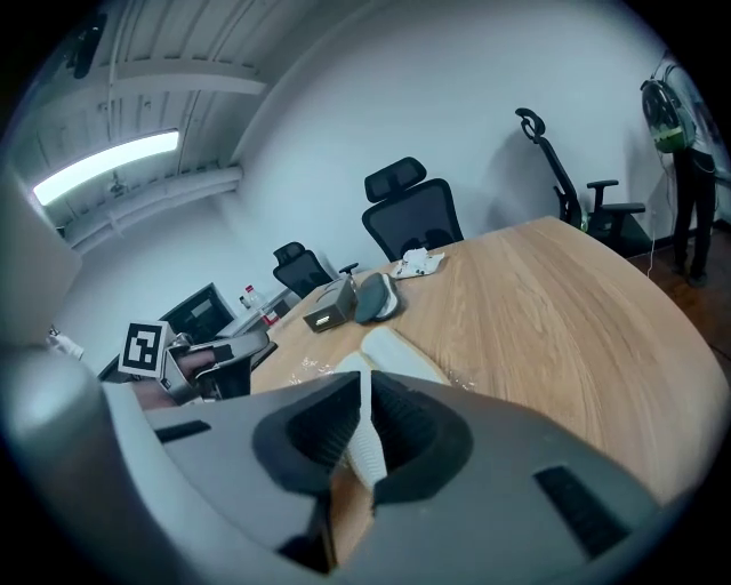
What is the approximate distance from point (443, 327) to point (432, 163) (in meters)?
1.309

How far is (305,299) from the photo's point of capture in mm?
963

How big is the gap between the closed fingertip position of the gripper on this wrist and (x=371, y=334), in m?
0.260

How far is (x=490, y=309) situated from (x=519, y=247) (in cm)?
25.5

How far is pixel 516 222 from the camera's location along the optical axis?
0.981 metres

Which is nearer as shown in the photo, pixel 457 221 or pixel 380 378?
pixel 380 378

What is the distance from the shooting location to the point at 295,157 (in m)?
1.437

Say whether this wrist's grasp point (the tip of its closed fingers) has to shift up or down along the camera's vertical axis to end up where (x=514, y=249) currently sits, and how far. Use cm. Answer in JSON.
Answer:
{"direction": "up", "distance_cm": 16.0}

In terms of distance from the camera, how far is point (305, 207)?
5.576ft

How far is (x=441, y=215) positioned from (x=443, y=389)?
1.019 meters

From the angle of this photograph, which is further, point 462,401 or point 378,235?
point 378,235

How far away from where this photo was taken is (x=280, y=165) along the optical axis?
1.549 metres

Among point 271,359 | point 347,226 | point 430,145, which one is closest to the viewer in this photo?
point 271,359

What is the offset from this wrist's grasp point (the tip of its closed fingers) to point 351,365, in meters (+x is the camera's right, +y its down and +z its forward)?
(-0.016, 0.079, 0.186)

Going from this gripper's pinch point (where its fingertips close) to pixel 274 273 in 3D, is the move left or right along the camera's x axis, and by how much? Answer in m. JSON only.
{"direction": "left", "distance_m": 0.819}

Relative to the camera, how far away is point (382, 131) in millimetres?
1052

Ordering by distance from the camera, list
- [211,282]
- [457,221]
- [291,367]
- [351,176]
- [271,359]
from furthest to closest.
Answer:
1. [211,282]
2. [351,176]
3. [457,221]
4. [271,359]
5. [291,367]

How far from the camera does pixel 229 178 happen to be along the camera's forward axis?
1.714 m

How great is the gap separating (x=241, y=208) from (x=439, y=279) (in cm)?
290.7

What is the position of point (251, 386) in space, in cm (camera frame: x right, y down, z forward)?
(-32.0, 27.3, 40.4)

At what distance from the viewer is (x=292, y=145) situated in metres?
1.376

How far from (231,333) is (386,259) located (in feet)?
5.520

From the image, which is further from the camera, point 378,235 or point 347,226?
point 347,226

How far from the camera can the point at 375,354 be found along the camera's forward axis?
30.0 cm

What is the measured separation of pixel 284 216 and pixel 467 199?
74.82 inches

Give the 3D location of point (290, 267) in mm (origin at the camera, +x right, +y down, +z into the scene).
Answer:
(-719, -224, 1608)

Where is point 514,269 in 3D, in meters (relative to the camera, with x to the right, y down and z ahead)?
(0.324, -0.047, 0.302)
